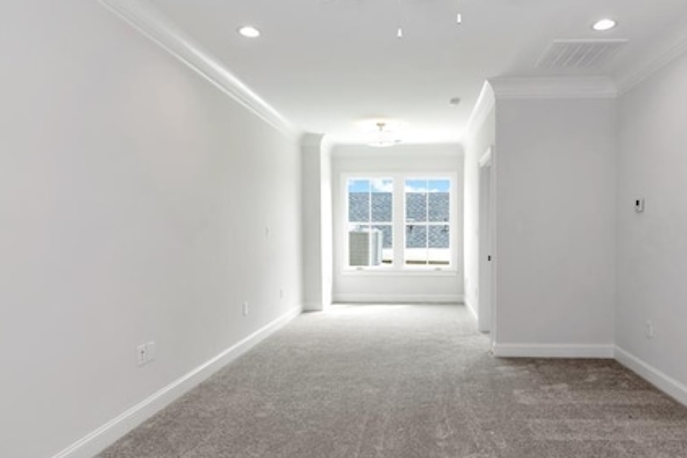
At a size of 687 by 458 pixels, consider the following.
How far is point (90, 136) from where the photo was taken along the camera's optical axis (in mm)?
2632

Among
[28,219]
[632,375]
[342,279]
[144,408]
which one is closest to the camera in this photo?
[28,219]

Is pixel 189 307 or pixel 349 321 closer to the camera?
pixel 189 307

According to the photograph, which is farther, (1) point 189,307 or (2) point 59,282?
(1) point 189,307

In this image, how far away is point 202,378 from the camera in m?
3.84

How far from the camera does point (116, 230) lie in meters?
2.82

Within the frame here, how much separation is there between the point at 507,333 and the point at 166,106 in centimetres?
342

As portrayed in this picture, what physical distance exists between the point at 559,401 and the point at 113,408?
2827 mm

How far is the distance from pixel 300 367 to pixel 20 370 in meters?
2.37

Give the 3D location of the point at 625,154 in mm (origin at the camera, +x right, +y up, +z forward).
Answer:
(2464, 648, 3924)

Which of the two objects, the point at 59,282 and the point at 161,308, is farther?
the point at 161,308

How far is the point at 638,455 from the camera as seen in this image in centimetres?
230

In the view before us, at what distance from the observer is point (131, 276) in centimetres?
295

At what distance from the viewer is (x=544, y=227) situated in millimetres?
4240

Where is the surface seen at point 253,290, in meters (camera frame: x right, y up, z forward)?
(-0.93, -0.66, 5.05)

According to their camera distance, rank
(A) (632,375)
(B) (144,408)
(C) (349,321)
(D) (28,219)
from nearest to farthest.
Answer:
(D) (28,219)
(B) (144,408)
(A) (632,375)
(C) (349,321)

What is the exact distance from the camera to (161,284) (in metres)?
3.28

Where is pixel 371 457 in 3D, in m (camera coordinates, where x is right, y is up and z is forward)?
(0.16, -1.21, 2.43)

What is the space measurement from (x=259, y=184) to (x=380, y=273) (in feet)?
10.9

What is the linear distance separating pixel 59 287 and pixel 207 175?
1.80 meters

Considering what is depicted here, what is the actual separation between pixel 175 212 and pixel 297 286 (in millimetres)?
3551

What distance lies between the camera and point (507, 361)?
13.7 ft

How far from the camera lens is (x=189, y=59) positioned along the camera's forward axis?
3.69m
